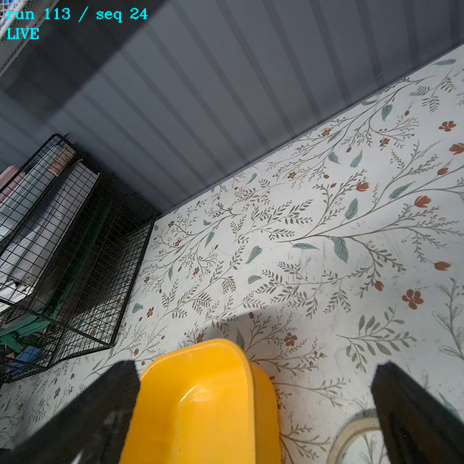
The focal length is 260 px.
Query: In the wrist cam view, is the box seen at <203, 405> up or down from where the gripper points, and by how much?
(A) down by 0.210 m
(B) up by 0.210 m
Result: A
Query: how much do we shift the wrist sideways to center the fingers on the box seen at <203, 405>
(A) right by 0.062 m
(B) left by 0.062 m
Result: B
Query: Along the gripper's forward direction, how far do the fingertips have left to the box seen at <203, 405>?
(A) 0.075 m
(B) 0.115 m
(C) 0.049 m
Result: B
